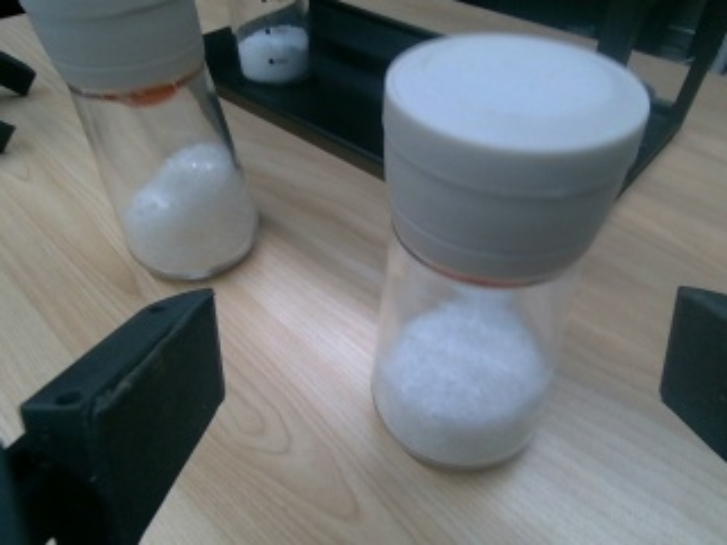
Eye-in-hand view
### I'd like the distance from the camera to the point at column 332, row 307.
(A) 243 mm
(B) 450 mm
A

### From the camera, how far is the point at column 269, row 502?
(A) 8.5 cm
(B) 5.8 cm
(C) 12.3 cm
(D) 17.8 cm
D

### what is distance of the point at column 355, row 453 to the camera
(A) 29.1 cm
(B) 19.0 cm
B

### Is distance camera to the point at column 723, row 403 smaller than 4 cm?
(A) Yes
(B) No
B

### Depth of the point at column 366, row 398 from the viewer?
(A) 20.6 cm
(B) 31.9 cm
A

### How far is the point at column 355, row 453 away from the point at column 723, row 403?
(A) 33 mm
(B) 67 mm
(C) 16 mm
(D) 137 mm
D

